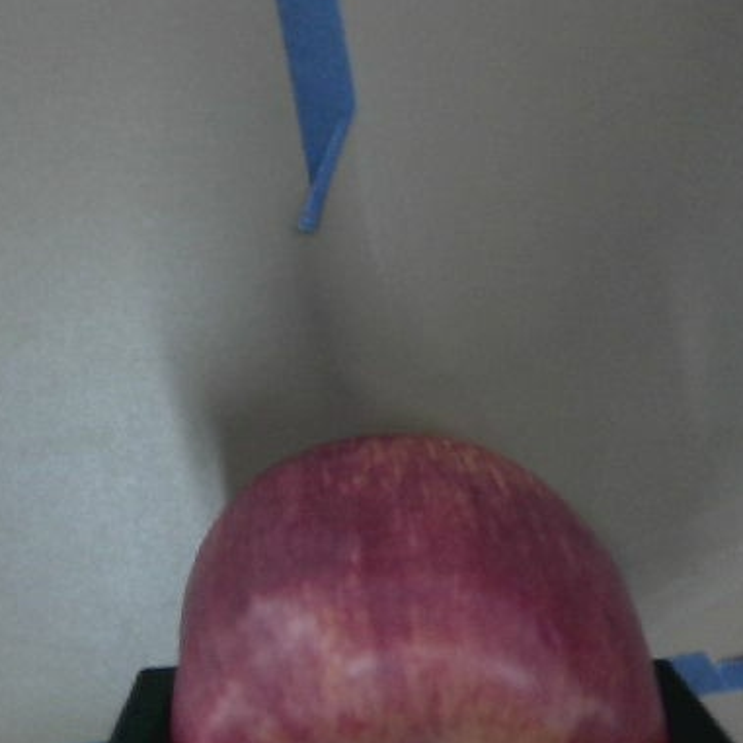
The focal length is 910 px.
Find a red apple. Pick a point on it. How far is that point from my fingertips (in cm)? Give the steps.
Where the fingertips would meet: at (400, 701), depth ≈ 16.0 cm
Red apple: at (414, 665), depth ≈ 10.7 cm
Forward = object depth - fingertip depth = 10.7 - 16.0 = -5.3 cm
Right of the fingertips ≈ -0.2 cm
Down from the fingertips ≈ -2.3 cm
Straight-line distance = √(forward² + right² + down²) = √((-5.3)² + (-0.2)² + (-2.3)²) = 5.8 cm
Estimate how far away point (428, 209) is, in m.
0.15
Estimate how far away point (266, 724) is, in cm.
11.0
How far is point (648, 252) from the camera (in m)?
0.15
